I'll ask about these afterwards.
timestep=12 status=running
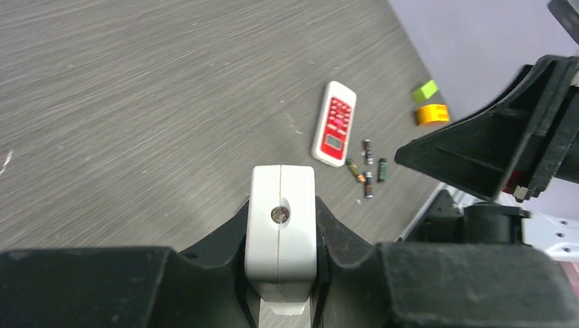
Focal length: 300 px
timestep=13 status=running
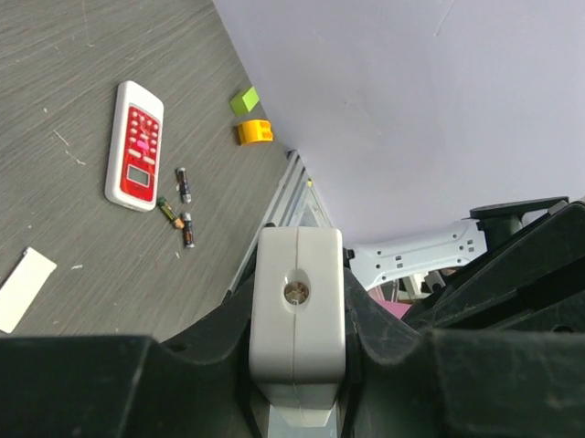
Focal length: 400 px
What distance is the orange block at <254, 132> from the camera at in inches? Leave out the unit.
23.9
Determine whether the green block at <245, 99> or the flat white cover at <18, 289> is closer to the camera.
flat white cover
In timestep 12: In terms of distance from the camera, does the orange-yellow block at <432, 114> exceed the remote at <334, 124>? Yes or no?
yes
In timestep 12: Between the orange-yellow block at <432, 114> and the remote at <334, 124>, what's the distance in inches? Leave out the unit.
9.1
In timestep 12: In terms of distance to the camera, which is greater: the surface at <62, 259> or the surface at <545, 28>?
surface at <545, 28>
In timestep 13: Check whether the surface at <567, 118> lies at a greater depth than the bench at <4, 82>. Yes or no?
yes
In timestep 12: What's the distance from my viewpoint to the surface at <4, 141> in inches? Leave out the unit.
10.6
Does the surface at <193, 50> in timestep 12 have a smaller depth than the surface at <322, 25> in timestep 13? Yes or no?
yes
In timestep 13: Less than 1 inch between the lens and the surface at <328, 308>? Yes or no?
no
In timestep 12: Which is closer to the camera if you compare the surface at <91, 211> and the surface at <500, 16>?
surface at <91, 211>
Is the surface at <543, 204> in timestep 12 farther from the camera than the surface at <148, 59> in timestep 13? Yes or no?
yes
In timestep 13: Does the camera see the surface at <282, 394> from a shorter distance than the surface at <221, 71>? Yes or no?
yes
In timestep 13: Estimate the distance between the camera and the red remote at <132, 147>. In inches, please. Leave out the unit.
16.0
